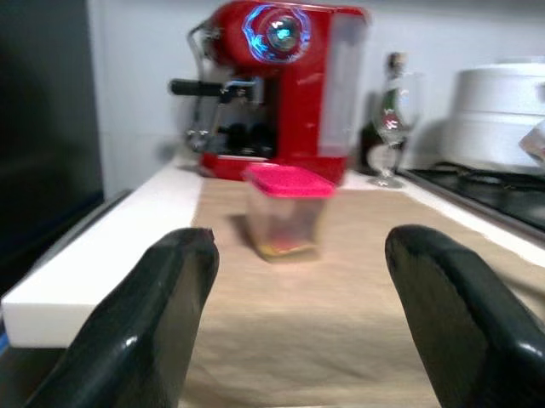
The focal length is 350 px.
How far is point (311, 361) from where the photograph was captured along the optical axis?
0.758ft

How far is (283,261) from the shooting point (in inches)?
11.35

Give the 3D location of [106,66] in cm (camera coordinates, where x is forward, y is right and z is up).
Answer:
(66.0, -31.8, 26.6)

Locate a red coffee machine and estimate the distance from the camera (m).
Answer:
(281,85), 0.527 m

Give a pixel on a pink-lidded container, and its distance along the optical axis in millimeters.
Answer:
[284, 212], 272 millimeters

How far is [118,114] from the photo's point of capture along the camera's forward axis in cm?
69.2

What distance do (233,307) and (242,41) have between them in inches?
15.82

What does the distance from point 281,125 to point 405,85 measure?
28.8 centimetres

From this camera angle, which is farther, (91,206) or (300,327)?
(91,206)

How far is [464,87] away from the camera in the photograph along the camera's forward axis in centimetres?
59.7

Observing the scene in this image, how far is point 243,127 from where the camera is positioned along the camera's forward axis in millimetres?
682

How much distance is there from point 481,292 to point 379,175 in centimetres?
62.4

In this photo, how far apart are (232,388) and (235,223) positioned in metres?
0.170

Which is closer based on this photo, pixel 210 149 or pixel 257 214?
pixel 257 214

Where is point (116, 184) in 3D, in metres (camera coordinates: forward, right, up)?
(0.734, -0.332, 0.044)

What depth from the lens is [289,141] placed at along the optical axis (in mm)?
539

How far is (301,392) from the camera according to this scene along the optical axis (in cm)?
23.8

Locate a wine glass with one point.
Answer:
(392, 127)

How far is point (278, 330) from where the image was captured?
0.223 metres

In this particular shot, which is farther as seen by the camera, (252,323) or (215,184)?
(215,184)
